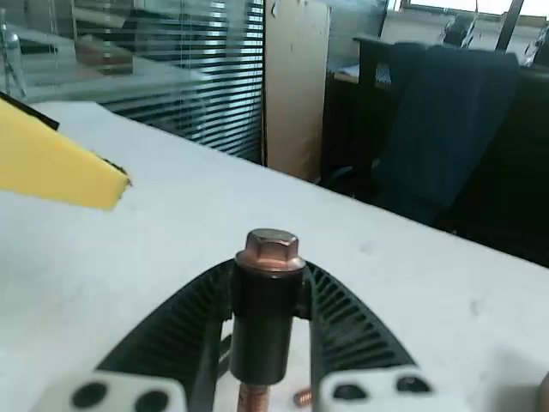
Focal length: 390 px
What distance is there between pixel (x=387, y=301) and the copper bolt @ (x=273, y=250)?
A: 24.2 cm
B: 46.3 cm
A

How far back from the lens is the copper bolt @ (x=273, y=250)?
A: 56.7 cm
B: 11.9 cm
C: 26.0 cm
B

Find the depth of pixel (x=240, y=345).
A: 12.4 cm
B: 22.1 cm
A

Which is farther away in this picture, pixel (x=222, y=228) or pixel (x=304, y=16)?
A: pixel (x=222, y=228)
B: pixel (x=304, y=16)
B

How much is the distance from pixel (x=304, y=16) to pixel (x=270, y=142)?
A: 37.9 cm
B: 21.0 cm
A

In three-dimensional space, how far apart are pixel (x=240, y=345) and pixel (x=222, y=228)?
A: 60.6 cm
B: 28.5 cm
C: 128.7 cm
B

